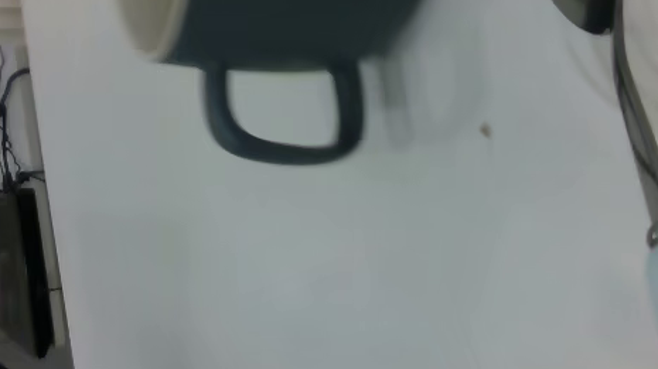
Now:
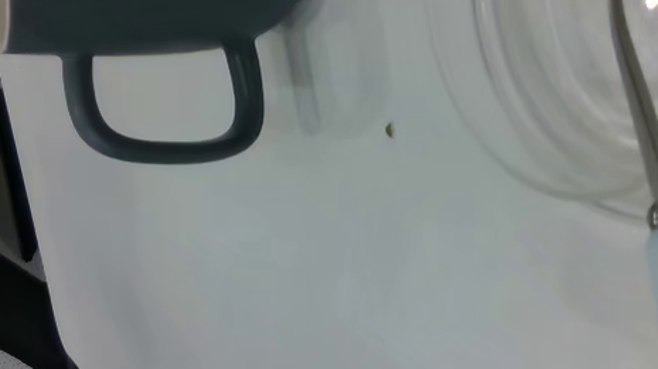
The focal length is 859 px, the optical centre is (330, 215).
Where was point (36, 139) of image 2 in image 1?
[82, 216]
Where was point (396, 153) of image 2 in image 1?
[493, 152]
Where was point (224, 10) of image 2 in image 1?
[341, 30]
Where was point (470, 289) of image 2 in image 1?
[567, 258]
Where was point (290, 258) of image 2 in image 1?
[373, 271]
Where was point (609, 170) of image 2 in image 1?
out of view
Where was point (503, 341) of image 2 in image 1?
[600, 299]
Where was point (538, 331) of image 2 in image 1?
[637, 281]
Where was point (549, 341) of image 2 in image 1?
[648, 288]
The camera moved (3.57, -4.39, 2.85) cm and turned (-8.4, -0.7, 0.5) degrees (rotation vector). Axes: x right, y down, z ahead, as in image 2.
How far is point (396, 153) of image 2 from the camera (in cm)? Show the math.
Same point in image 1: (493, 152)
Lens distortion: small
Corrected for the turn = (493, 152) rotated by (8.4, 0.7, -0.5) degrees = (507, 21)
Shift in y = 21 - 153 = -132 px
Pixels from centre = 21 - 215 = -194 px
Depth = (focal length × move down - pixels from centre × move ahead) / shift = (859 × (-4.39) - (-194) × 2.85) / (-132) = (-3771.01 - (-552.9)) / (-132) = -3218.11 / (-132) = 24.4 cm
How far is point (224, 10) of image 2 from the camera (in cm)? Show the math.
Same point in image 1: (341, 30)
Lens distortion: small
Corrected for the turn = (341, 30) rotated by (8.4, 0.7, -0.5) degrees = (350, -107)
Shift in x = 350 - 224 = 126 px
Pixels from centre = 350 - 330 = 20 px
Depth = (focal length × move right - pixels from centre × move ahead) / shift = (859 × 3.57 - 20 × 2.85) / 126 = (3066.63 - 57) / 126 = 3009.63 / 126 = 23.9 cm
